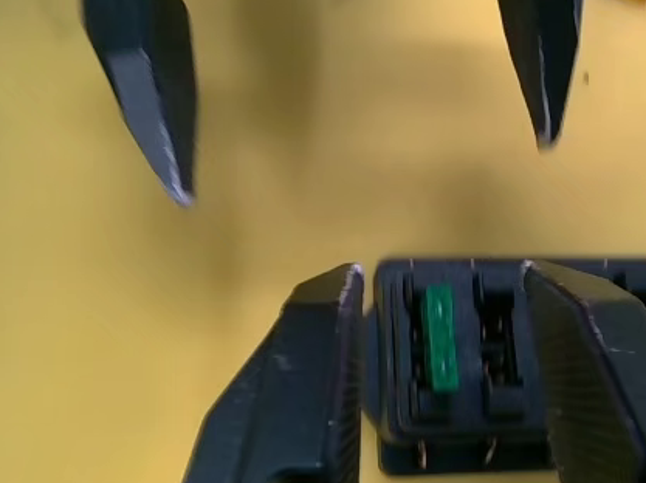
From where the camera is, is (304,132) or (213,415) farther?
(304,132)

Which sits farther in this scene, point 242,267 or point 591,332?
point 242,267

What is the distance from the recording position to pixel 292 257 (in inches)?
6.13

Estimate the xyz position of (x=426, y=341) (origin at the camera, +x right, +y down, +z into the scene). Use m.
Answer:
(0.022, 0.021, 0.127)

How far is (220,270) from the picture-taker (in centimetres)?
15.4

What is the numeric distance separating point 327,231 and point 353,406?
0.289 ft

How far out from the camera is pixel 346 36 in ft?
0.59

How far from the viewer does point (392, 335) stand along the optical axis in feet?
0.43

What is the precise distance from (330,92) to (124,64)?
0.212 feet

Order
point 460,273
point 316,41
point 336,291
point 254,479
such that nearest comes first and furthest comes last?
point 254,479 < point 336,291 < point 460,273 < point 316,41

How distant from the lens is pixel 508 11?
13.5 cm

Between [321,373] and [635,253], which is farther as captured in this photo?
[635,253]

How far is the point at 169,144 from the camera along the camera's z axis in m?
0.12

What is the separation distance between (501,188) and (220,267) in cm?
7.7

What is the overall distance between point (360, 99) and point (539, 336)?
0.10 meters

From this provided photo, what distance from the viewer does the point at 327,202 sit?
16.1 cm

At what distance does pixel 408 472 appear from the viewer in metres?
0.13

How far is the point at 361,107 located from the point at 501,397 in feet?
0.29

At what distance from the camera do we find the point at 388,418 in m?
0.13

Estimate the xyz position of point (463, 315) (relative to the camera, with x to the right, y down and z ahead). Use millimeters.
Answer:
(31, 16, 131)

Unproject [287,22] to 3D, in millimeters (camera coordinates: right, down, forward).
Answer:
(-10, -64, 182)

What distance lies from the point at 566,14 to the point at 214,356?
4.26 inches

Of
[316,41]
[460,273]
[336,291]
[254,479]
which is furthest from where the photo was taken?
[316,41]
